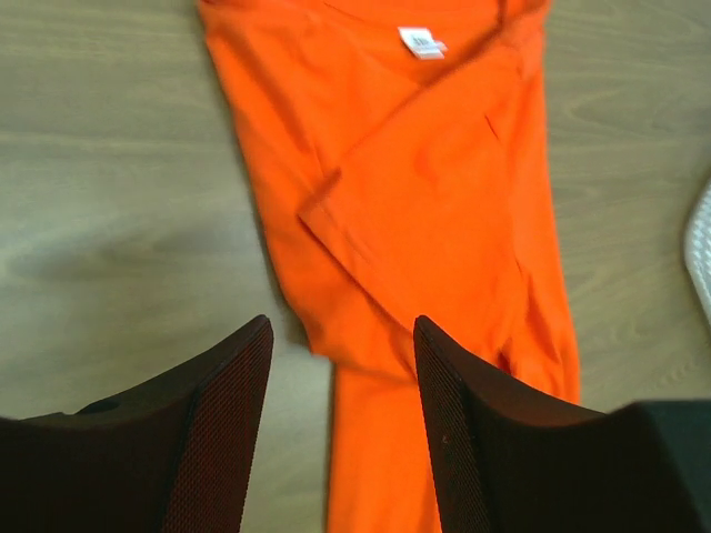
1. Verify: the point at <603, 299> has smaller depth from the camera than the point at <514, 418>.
No
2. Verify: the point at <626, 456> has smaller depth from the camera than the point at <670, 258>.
Yes
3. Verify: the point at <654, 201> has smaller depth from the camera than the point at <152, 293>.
No
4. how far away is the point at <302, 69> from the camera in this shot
That's 23.3 cm.
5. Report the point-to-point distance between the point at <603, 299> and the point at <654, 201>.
It comes to 13.7 cm.
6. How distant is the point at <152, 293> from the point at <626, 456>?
It's about 21.0 cm.
